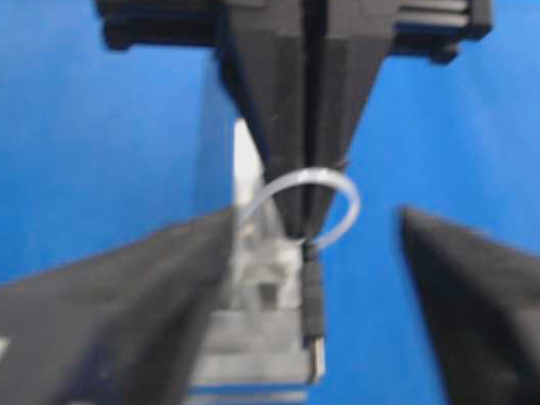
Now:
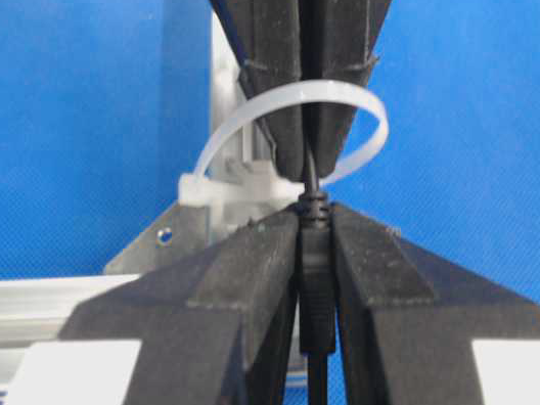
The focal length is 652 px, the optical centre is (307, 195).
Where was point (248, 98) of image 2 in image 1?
[267, 184]
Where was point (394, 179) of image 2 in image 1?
[365, 265]
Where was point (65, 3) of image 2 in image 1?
[123, 136]
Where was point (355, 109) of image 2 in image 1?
[336, 193]
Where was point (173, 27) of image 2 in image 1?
[202, 155]
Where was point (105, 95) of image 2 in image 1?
[150, 200]
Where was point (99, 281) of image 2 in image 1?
hidden
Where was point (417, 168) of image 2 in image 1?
[383, 257]
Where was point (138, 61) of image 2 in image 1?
[176, 178]
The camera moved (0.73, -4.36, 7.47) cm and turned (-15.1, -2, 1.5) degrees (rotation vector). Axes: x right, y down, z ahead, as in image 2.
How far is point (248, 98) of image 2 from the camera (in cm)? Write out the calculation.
Same point in image 1: (267, 184)
Lens distortion: small
With the camera's turn undone = (267, 184) rotated by (15.1, 2, -1.5) degrees = (286, 8)
Shift in y = 8 − 98 = -90 px
Pixels from centre = 8 − 195 = -187 px
Depth = (focal length × move down − pixels from centre × move ahead) / shift = (652 × (-4.36) − (-187) × 7.47) / (-90) = (-2842.72 − (-1396.89)) / (-90) = -1445.83 / (-90) = 16.1 cm
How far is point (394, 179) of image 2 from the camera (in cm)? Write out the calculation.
Same point in image 1: (365, 265)
Lens distortion: small
With the camera's turn undone = (365, 265) rotated by (15.1, 2, -1.5) degrees = (388, 90)
Shift in y = 90 − 179 = -89 px
Pixels from centre = 90 − 195 = -105 px
Depth = (focal length × move down − pixels from centre × move ahead) / shift = (652 × (-4.36) − (-105) × 7.47) / (-89) = (-2842.72 − (-784.35)) / (-89) = -2058.37 / (-89) = 23.1 cm
